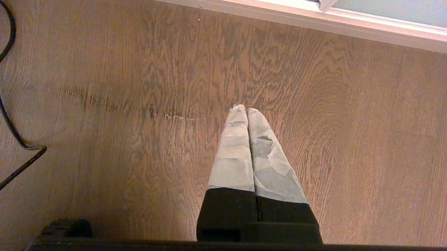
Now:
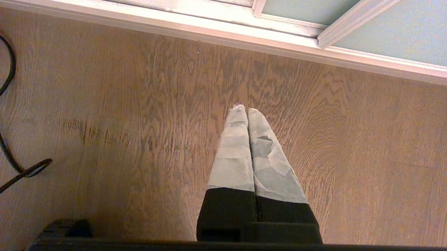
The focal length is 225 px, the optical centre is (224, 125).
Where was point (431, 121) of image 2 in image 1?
[433, 90]
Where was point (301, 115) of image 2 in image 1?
[303, 83]
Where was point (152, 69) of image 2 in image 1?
[154, 36]
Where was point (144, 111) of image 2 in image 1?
[145, 78]
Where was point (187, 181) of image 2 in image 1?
[188, 149]
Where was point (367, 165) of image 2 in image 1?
[369, 134]
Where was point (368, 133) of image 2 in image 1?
[370, 102]
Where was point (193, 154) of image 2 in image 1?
[194, 122]
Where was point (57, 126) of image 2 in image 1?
[57, 93]
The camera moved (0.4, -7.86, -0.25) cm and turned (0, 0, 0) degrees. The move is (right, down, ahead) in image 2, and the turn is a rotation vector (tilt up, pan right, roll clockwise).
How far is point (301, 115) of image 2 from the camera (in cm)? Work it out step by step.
Same point in image 1: (303, 83)
Lens distortion: small
With the camera's turn undone = (303, 83) rotated by (0, 0, 0) degrees = (303, 83)
Shift in y = 83 − 115 = -32 px
Pixels from centre = 83 − 125 = -42 px
Depth = (focal length × move down − pixels from centre × move ahead) ÷ shift = (225 × (-7.86) − (-42) × (-0.25)) ÷ (-32) = (-1768.5 − 10.5) ÷ (-32) = -1779 ÷ (-32) = 55.6 cm
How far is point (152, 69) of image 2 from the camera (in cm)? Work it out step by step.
Same point in image 1: (154, 36)
Lens distortion: small
With the camera's turn undone = (154, 36) rotated by (0, 0, 0) degrees = (154, 36)
Shift in y = 36 − 69 = -33 px
Pixels from centre = 36 − 125 = -89 px
Depth = (focal length × move down − pixels from centre × move ahead) ÷ shift = (225 × (-7.86) − (-89) × (-0.25)) ÷ (-33) = (-1768.5 − 22.25) ÷ (-33) = -1790.75 ÷ (-33) = 54.3 cm
